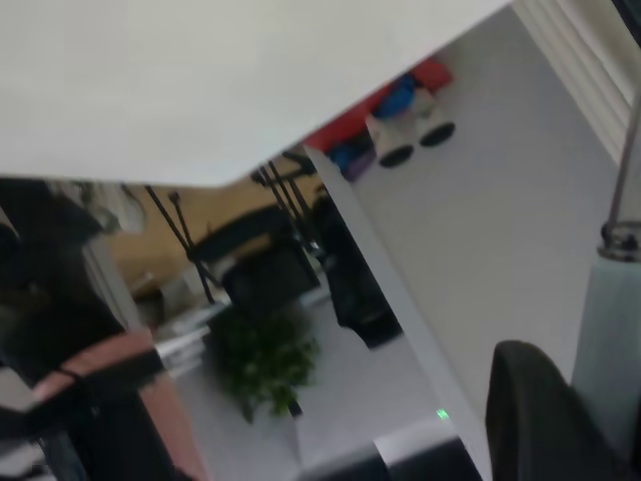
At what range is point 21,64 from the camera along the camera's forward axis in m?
0.349

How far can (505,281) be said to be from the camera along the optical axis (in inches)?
63.75

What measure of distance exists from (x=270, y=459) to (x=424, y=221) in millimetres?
4562

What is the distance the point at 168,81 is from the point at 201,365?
18.935 feet

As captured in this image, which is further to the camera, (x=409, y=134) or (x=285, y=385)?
(x=285, y=385)

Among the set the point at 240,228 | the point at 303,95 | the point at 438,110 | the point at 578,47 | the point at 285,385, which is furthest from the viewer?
the point at 285,385

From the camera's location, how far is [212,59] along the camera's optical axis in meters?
0.450

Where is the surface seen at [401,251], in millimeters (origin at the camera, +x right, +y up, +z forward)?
(213, -9, 1752)

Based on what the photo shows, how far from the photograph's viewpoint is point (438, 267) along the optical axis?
170.4 cm

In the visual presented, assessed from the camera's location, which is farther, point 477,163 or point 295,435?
point 295,435

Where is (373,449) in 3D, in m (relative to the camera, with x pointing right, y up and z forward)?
(0.393, -1.710, 5.219)

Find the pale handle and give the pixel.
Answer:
(611, 332)

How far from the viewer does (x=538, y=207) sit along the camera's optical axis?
1.558 m

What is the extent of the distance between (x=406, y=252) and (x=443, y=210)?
0.161 metres

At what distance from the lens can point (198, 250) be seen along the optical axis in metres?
2.973

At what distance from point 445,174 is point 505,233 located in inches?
8.83

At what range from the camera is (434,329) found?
172.7 centimetres

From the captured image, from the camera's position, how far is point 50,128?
43.2 cm
